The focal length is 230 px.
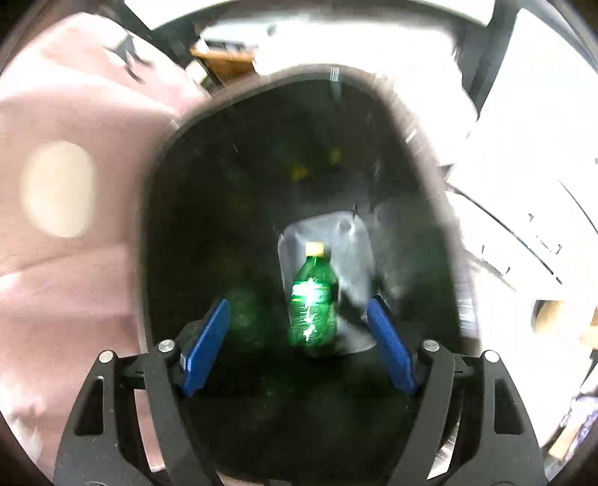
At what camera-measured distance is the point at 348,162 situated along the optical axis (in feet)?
0.693

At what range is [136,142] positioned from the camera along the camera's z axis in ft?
0.444

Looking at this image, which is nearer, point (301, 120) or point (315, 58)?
point (301, 120)

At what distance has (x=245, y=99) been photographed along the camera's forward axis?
0.480 ft

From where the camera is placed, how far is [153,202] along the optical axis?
159 millimetres

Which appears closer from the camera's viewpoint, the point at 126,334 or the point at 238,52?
the point at 126,334

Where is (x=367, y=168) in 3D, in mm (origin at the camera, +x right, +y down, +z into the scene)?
(60, -67, 194)

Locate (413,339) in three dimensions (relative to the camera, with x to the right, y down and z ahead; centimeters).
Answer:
(4.4, 3.8, 7.6)

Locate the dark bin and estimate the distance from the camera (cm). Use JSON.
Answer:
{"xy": [179, 209], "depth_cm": 18.8}

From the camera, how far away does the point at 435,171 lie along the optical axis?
0.323 ft

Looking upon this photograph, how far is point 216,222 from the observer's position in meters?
0.241

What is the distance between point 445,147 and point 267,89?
0.252 meters

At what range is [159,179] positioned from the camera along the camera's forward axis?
16.1 cm

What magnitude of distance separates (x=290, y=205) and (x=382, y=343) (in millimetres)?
257

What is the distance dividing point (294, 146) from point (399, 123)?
0.380ft

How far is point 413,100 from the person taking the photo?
0.696 feet

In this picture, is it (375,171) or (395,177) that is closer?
(395,177)

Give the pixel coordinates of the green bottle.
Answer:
(311, 299)

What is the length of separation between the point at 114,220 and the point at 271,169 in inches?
6.39
